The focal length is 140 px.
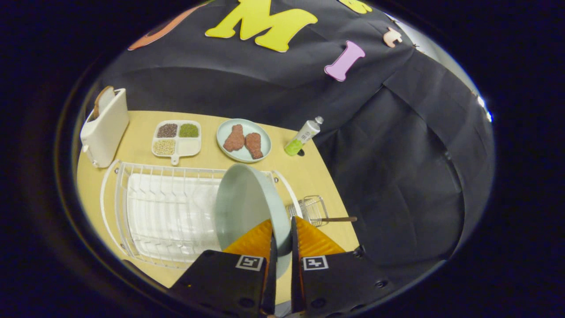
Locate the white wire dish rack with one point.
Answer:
(165,212)

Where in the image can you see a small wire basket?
[312,208]

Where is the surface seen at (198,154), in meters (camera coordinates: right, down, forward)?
(-0.276, -0.029, 0.384)

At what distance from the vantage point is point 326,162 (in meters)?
1.147

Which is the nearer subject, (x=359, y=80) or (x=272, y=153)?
(x=272, y=153)

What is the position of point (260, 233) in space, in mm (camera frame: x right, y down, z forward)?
(-23, 71, 108)

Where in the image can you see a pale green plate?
(245, 205)

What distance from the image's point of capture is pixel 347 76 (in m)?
0.594

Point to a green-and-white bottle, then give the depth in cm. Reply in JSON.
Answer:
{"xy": [303, 137], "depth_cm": 52.2}

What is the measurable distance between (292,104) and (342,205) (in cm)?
62.8

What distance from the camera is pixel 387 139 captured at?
750 mm

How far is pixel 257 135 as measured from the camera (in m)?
0.547

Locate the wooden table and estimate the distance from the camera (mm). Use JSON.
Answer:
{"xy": [304, 172], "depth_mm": 590}

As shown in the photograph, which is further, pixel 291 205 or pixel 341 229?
pixel 341 229

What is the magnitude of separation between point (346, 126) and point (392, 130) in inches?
14.54

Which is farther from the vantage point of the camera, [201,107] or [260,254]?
[201,107]

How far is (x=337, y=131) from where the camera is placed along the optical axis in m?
1.057

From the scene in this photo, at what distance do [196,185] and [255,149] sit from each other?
25.8 cm

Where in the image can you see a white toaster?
[105,127]

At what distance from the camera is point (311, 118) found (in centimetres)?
85.0

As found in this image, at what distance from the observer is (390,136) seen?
734 millimetres

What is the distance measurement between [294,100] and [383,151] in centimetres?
67.3

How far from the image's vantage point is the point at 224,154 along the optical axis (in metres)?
0.442
